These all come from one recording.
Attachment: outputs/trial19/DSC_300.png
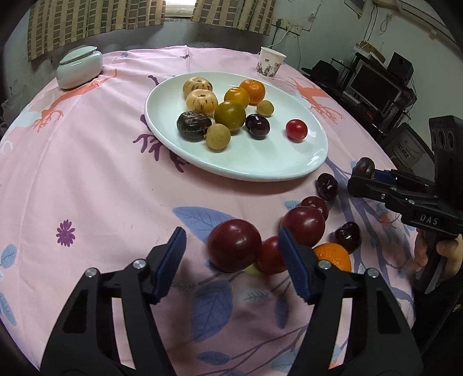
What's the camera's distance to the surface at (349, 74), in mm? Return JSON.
{"estimate_mm": 1064}
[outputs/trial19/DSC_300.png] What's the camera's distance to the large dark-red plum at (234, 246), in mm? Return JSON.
{"estimate_mm": 110}
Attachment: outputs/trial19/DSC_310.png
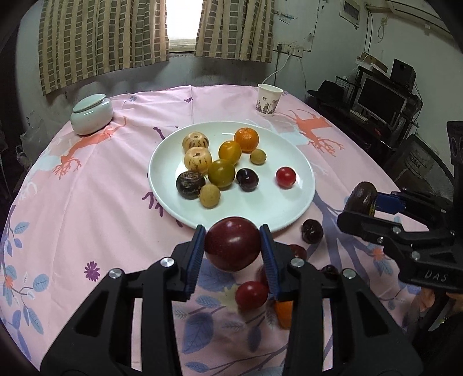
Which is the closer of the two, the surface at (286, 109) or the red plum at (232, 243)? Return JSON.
{"estimate": "red plum at (232, 243)"}
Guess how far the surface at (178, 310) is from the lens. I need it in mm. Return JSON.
{"estimate_mm": 138}
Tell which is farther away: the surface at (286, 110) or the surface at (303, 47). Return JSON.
{"estimate": "surface at (303, 47)"}
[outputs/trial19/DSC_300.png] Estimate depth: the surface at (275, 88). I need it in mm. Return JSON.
{"estimate_mm": 298}
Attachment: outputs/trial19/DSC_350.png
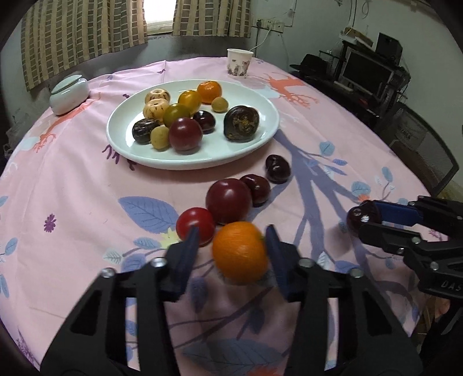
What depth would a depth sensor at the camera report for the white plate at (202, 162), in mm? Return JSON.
{"estimate_mm": 162}
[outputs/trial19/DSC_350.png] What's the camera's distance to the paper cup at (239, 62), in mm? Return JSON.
{"estimate_mm": 393}
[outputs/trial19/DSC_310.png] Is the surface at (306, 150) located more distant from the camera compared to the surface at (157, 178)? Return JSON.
{"estimate": true}
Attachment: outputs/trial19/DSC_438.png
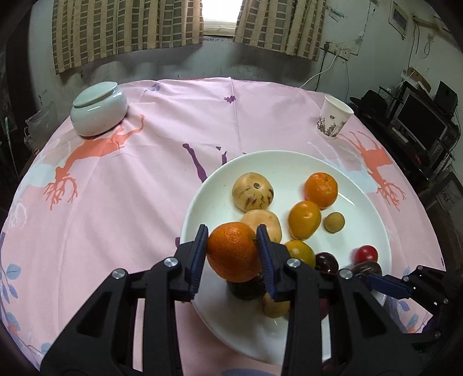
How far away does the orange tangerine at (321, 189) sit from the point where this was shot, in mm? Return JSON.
{"estimate_mm": 195}
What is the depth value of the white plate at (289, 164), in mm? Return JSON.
{"estimate_mm": 238}
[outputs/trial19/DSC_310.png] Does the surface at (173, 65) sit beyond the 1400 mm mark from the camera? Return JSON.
{"estimate": false}
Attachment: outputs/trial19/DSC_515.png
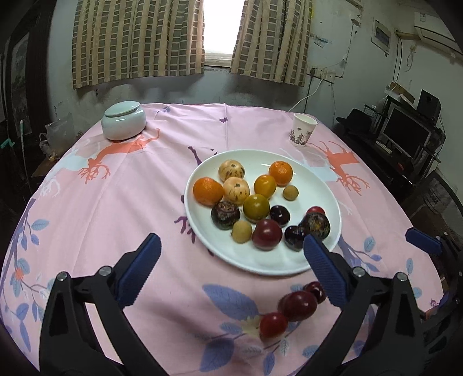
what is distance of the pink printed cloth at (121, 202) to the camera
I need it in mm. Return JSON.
{"estimate_mm": 258}
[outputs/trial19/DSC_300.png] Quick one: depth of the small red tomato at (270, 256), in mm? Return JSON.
{"estimate_mm": 119}
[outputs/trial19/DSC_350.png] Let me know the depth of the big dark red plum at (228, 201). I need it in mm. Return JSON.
{"estimate_mm": 136}
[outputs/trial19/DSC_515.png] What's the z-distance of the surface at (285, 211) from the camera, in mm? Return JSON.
{"estimate_mm": 251}
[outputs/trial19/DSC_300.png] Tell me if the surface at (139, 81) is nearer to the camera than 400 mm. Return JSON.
{"estimate": true}
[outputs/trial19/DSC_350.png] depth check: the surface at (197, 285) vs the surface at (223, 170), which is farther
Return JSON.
{"estimate": "surface at (223, 170)"}
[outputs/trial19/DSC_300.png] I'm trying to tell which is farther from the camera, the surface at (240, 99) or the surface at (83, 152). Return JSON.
{"estimate": "surface at (240, 99)"}
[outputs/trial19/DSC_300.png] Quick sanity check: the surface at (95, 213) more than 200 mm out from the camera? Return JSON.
{"estimate": false}
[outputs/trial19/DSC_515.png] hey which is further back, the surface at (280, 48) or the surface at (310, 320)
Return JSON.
{"estimate": "surface at (280, 48)"}
